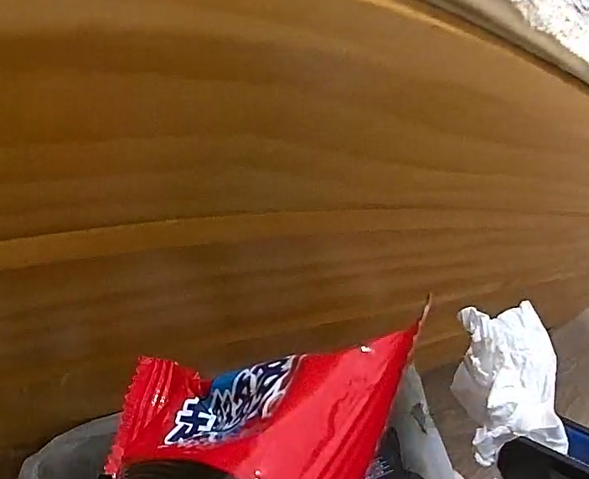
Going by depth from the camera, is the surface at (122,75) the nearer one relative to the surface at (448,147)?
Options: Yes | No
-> Yes
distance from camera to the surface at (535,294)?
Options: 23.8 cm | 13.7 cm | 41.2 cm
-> 41.2 cm
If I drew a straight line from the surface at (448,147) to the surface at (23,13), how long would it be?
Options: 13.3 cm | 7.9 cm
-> 13.3 cm
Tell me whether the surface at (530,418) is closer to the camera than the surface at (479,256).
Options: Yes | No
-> Yes
